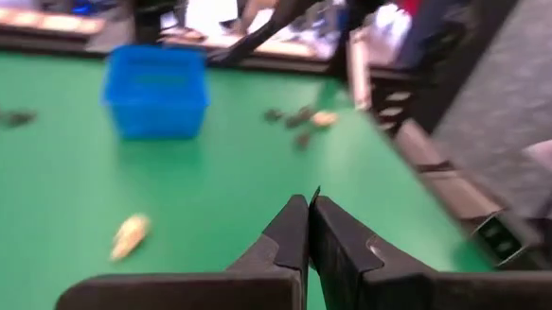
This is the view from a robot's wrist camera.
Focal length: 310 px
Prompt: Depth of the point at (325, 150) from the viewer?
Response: 44.2 centimetres

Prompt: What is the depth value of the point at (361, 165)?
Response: 43.5 centimetres

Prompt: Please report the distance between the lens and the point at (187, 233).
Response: 28.6 centimetres

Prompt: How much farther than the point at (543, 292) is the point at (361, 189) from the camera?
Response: 35.9 centimetres

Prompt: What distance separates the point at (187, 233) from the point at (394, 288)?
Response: 26.7 centimetres

